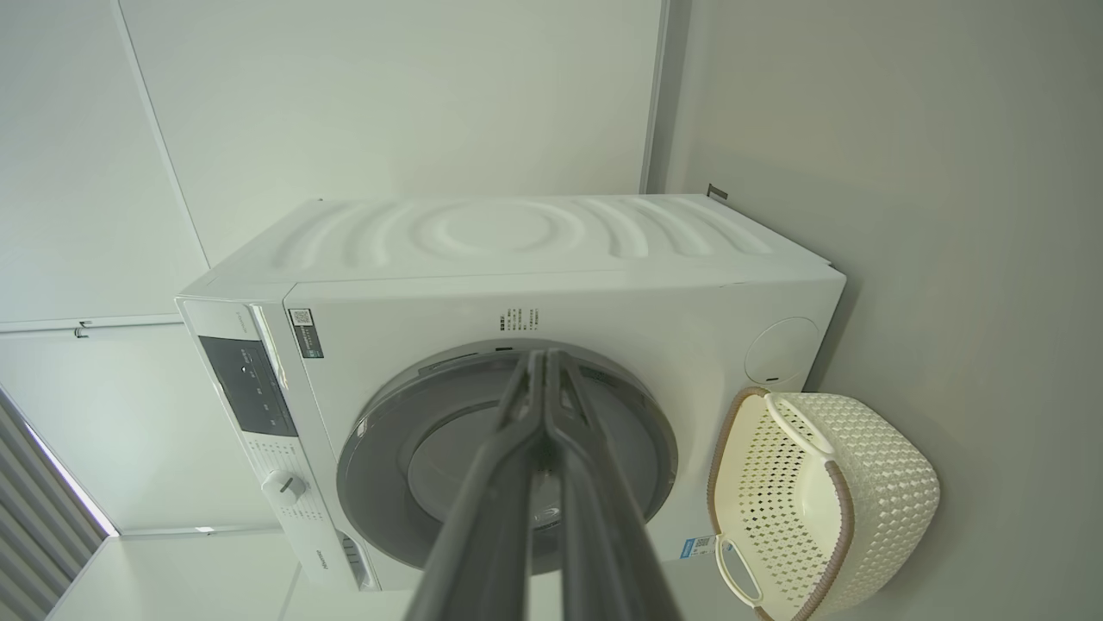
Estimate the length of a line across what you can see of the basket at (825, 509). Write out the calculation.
Real size ≈ 29.3 cm
Opposite edges: (708, 498), (930, 520)
Size in pixels = √((930 − 708)² + (520 − 498)²) = 223 px
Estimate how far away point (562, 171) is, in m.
1.027
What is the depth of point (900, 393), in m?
0.484
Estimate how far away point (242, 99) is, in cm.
88.8
